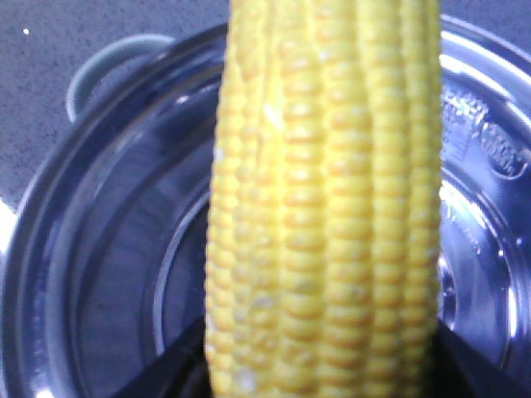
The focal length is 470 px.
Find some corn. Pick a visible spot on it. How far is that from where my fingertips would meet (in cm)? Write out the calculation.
Where the fingertips would meet: at (316, 349), depth ≈ 11.7 cm
Corn: at (321, 286), depth ≈ 7.3 cm
Forward = object depth - fingertip depth = 7.3 - 11.7 = -4.4 cm
Right of the fingertips ≈ 0.0 cm
Down from the fingertips ≈ -2.2 cm
Distance = √(forward² + right² + down²) = √((-4.4)² + 0.0² + (-2.2)²) = 4.9 cm
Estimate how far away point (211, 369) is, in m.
0.086
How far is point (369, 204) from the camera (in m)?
0.075
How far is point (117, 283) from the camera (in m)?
0.214
